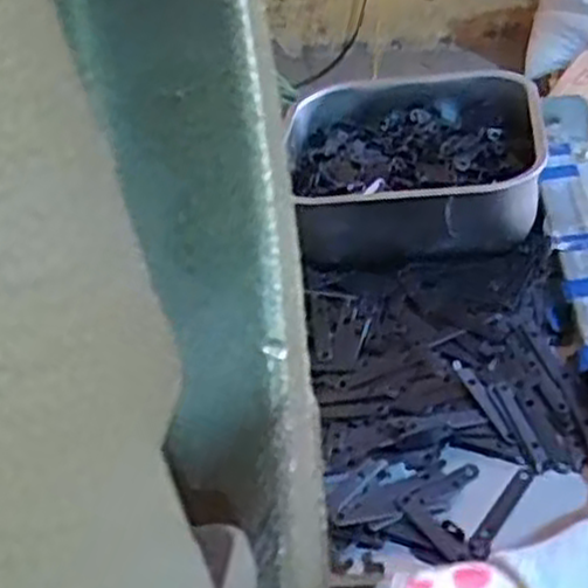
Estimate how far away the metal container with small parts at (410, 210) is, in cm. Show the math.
Endpoints: (287, 160), (546, 160)
Real size ≈ 17.9 cm
Size in the image = 546 - 287 = 259 px
Focal length ≈ 910 px
Depth = focal length * real size / size in the image = 910 * 17.9 / 259 = 62.9 cm
